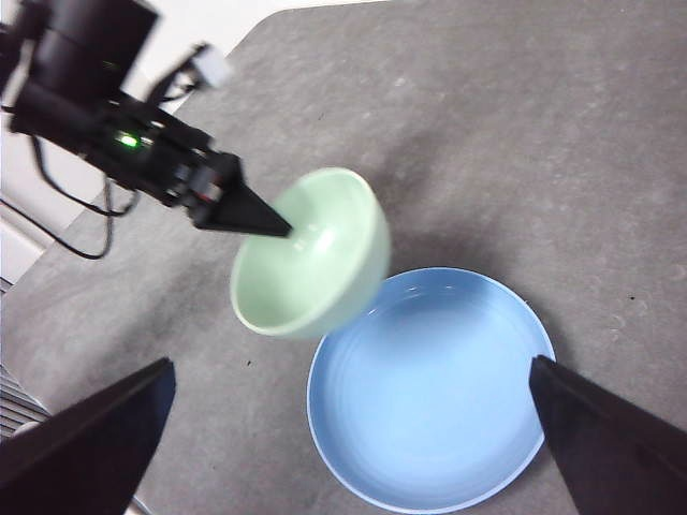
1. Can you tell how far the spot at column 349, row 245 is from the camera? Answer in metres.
0.420 m
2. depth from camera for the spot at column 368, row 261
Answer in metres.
0.345 m
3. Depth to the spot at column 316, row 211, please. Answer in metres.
0.426 m
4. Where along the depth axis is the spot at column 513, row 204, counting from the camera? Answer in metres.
0.473 m
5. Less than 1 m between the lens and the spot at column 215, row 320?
yes
